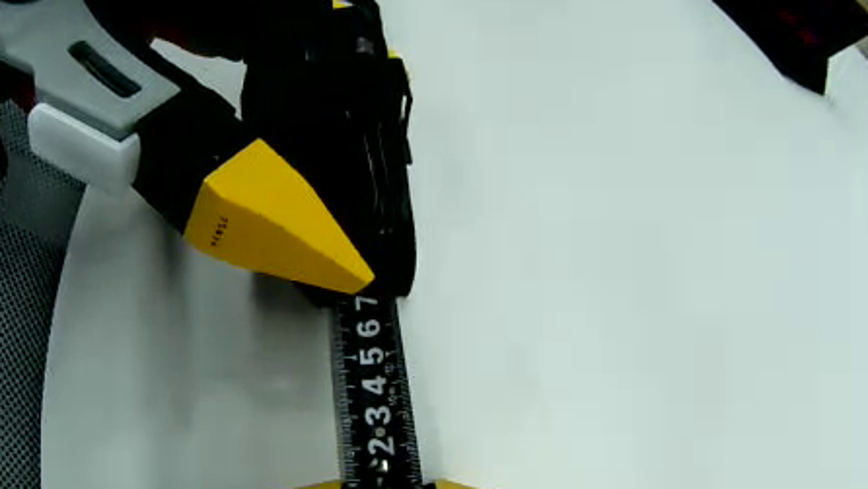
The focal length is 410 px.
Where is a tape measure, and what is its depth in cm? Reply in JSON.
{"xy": [380, 468], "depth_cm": 10.5}
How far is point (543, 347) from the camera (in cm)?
13.9
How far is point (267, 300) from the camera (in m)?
0.161
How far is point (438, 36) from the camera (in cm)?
22.5
